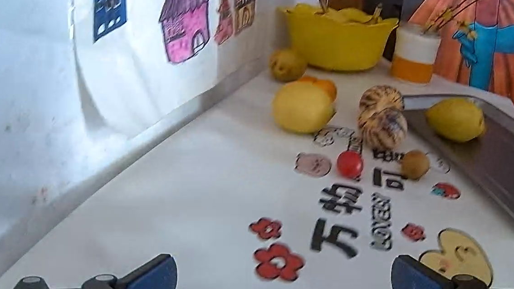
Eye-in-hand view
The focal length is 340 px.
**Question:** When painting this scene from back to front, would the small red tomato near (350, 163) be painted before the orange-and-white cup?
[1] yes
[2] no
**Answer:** 2

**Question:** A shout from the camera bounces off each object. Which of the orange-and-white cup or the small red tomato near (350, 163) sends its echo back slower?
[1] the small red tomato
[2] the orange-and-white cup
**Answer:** 2

